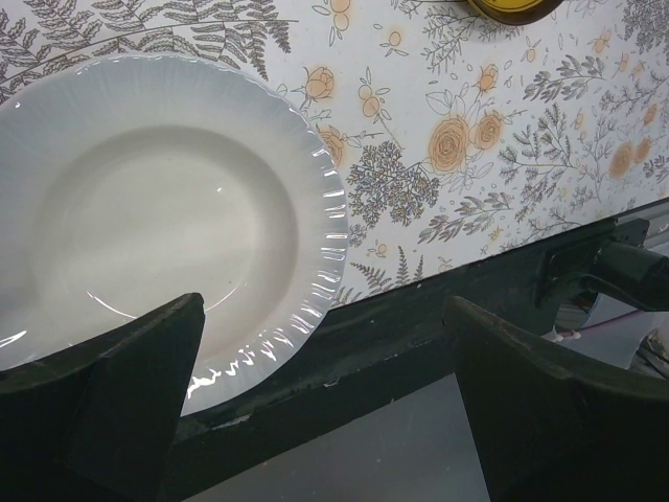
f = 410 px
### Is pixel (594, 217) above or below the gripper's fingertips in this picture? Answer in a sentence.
Pixel (594, 217) appears above the gripper's fingertips in the picture.

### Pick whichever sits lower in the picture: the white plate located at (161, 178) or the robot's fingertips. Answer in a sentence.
The robot's fingertips are lower in the picture.

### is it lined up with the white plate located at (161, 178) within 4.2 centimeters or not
No

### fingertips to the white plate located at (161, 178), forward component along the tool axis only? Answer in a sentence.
Measured along the approach axis, the fingertips are short of the white plate located at (161, 178) by 8.3 centimeters.

